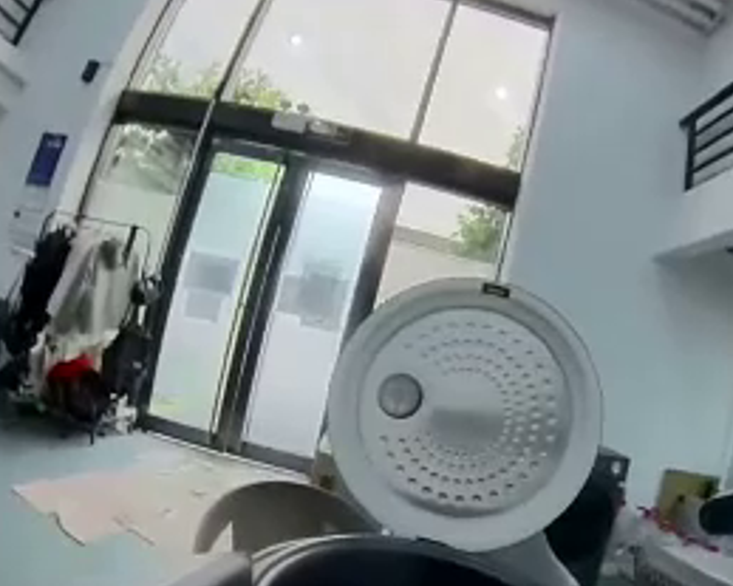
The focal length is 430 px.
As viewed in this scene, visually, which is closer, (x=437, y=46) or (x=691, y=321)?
(x=691, y=321)

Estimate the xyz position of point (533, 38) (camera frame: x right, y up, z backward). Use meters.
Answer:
(1.837, 3.079, -4.559)

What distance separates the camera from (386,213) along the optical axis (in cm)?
427.7

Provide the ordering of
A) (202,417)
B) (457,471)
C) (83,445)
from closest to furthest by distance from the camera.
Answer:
(457,471) → (83,445) → (202,417)

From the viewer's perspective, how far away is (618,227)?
12.536 ft

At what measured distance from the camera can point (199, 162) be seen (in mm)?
4438

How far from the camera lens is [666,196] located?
3.827 metres

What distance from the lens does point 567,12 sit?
13.951 feet

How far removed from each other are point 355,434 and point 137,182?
16.169ft

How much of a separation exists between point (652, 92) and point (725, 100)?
0.919 meters

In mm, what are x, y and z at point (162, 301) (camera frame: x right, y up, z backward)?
(-2030, -55, -4268)

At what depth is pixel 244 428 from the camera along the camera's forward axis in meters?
4.045

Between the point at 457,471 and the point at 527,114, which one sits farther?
the point at 527,114

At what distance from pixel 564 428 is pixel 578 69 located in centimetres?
495.0

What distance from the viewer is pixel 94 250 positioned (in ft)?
12.093

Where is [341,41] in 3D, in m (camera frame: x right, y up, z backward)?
(-0.362, 2.836, -4.672)

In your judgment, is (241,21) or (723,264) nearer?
(723,264)

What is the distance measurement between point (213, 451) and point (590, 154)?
4.750 meters

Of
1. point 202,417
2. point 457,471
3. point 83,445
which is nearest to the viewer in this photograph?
point 457,471

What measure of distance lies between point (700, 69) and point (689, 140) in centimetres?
117.3

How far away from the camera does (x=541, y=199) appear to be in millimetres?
3932

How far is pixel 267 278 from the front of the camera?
13.916ft

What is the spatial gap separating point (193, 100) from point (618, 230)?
4.620 m
